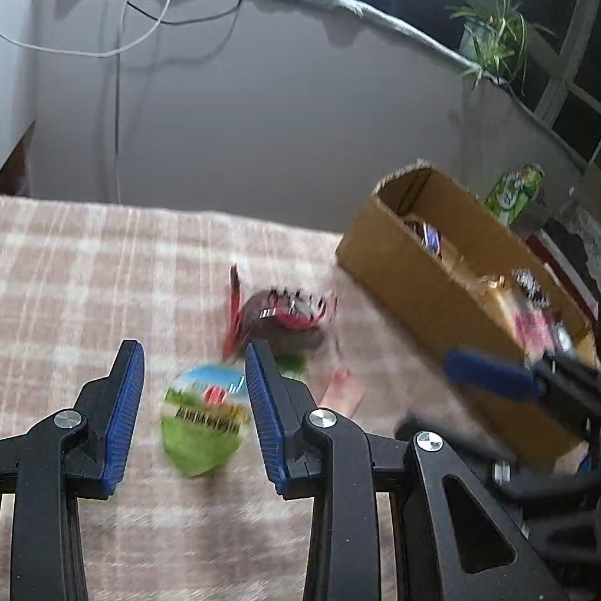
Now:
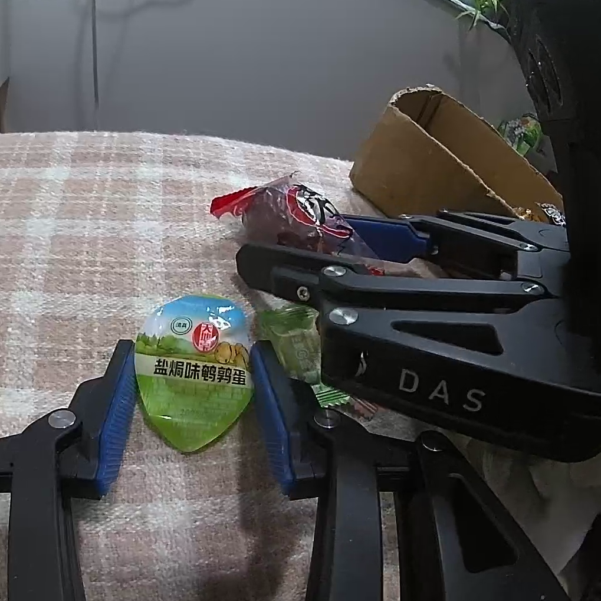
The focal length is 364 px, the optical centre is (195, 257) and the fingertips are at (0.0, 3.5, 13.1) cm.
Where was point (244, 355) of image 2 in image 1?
[243, 411]
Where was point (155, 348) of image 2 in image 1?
[173, 399]
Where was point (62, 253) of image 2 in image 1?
[94, 317]
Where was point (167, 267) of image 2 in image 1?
[177, 333]
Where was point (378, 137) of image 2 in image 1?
[360, 224]
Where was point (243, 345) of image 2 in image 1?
[243, 404]
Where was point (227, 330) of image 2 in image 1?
[231, 394]
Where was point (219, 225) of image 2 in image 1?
[219, 299]
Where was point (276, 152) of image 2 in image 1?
[273, 231]
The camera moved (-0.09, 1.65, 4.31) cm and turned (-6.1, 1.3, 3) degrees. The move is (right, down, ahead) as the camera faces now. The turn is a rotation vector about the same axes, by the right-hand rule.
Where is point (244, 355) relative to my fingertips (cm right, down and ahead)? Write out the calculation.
In image 1: (243, 411)
Lens distortion: too large to triangulate
Depth by eye ≈ 11.4 cm
Right of the camera = (x - centre x) × depth / focal length = (244 - 195) × 11.4 / 364 = 1.5 cm
Down from the camera = (y - centre y) × depth / focal length = (355 - 257) × 11.4 / 364 = 3.1 cm
From the fingertips = (right, down, depth) - fingertips = (1.5, 3.1, 11.4) - (0.0, 3.5, 13.1) = (1.5, -0.4, -1.7) cm
Would the fingertips close on that exact spot? yes
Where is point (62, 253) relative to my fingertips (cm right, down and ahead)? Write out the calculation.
In image 1: (94, 317)
Lens distortion: too large to triangulate
Depth by eye ≈ 14.4 cm
Right of the camera ≈ -5.5 cm
Down from the camera ≈ -0.1 cm
From the fingertips = (right, down, depth) - fingertips = (-5.5, -0.1, 14.4) - (0.0, 3.5, 13.1) = (-5.5, -3.6, 1.3) cm
Would the fingertips close on that exact spot? no
